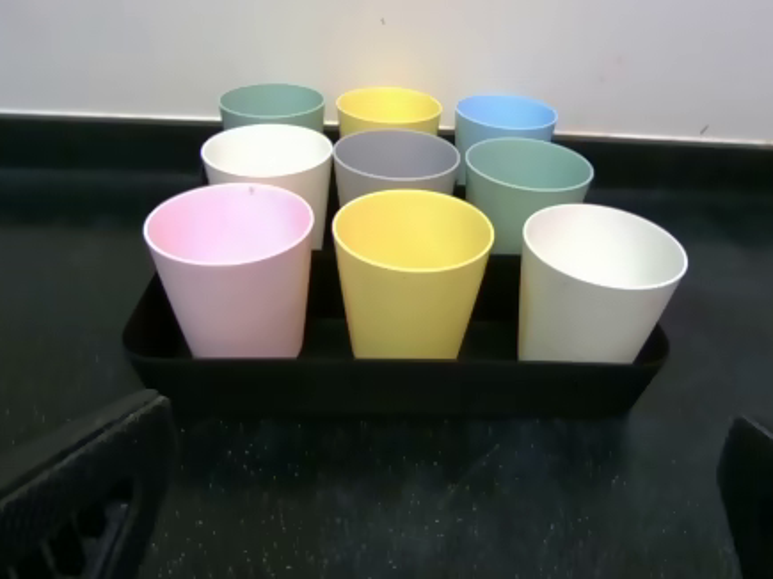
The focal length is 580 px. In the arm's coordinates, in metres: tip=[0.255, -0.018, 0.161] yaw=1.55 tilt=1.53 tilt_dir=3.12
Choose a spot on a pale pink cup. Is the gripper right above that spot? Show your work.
Pale pink cup: pixel (231, 269)
Spot straight below the gripper: below the picture
Gap right in the picture ~ -0.082 m
Gap up in the picture ~ 0.132 m
Picture right, in the arm's axes = (cos(yaw), sin(yaw)) = (cos(1.55), sin(1.55)) = (0.021, 1.000)
Picture up, in the arm's axes = (-sin(yaw), cos(yaw)) = (-1.000, 0.021)
Move = gap right * picture right + gap up * picture up = -0.082 * (0.021, 1.000) + 0.132 * (-1.000, 0.021) = (-0.134, -0.079) m
New position = tip + move = (0.255, -0.018) + (-0.134, -0.079) = (0.121, -0.097) m
Distance to move = sqrt((-0.134)**2 + (-0.079)**2) = 0.156 m
Lined up (within 0.02 m)? 0.156 >= 0.02, so no
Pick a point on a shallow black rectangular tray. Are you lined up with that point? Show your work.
Shallow black rectangular tray: pixel (393, 380)
Spot straight below the gripper: below the picture
Gap right in the picture ~ -0.013 m
Gap up in the picture ~ 0.140 m
Picture right, in the arm's axes = (cos(yaw), sin(yaw)) = (cos(1.55), sin(1.55)) = (0.021, 1.000)
Picture up, in the arm's axes = (-sin(yaw), cos(yaw)) = (-1.000, 0.021)
Move = gap right * picture right + gap up * picture up = -0.013 * (0.021, 1.000) + 0.140 * (-1.000, 0.021) = (-0.140, -0.010) m
New position = tip + move = (0.255, -0.018) + (-0.140, -0.010) = (0.115, -0.028) m
Distance to move = sqrt((-0.140)**2 + (-0.010)**2) = 0.140 m
Lined up (within 0.02 m)? 0.140 >= 0.02, so no
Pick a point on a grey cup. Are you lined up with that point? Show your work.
Grey cup: pixel (393, 164)
Spot straight below the gripper: below the picture
Gap right in the picture ~ -0.030 m
Gap up in the picture ~ 0.283 m
Picture right, in the arm's axes = (cos(yaw), sin(yaw)) = (cos(1.55), sin(1.55)) = (0.021, 1.000)
Picture up, in the arm's axes = (-sin(yaw), cos(yaw)) = (-1.000, 0.021)
Move = gap right * picture right + gap up * picture up = -0.030 * (0.021, 1.000) + 0.283 * (-1.000, 0.021) = (-0.284, -0.024) m
New position = tip + move = (0.255, -0.018) + (-0.284, -0.024) = (-0.029, -0.042) m
Distance to move = sqrt((-0.284)**2 + (-0.024)**2) = 0.285 m
Lined up (within 0.02 m)? 0.285 >= 0.02, so no
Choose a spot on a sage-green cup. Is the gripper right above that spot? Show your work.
Sage-green cup: pixel (528, 171)
Spot straight below the gripper: below the picture
Gap right in the picture ~ 0.056 m
Gap up in the picture ~ 0.283 m
Picture right, in the arm's axes = (cos(yaw), sin(yaw)) = (cos(1.55), sin(1.55)) = (0.021, 1.000)
Picture up, in the arm's axes = (-sin(yaw), cos(yaw)) = (-1.000, 0.021)
Move = gap right * picture right + gap up * picture up = 0.056 * (0.021, 1.000) + 0.283 * (-1.000, 0.021) = (-0.282, 0.062) m
New position = tip + move = (0.255, -0.018) + (-0.282, 0.062) = (-0.027, 0.044) m
Distance to move = sqrt((-0.282)**2 + 0.062**2) = 0.289 m
Lined up (within 0.02 m)? 0.289 >= 0.02, so no
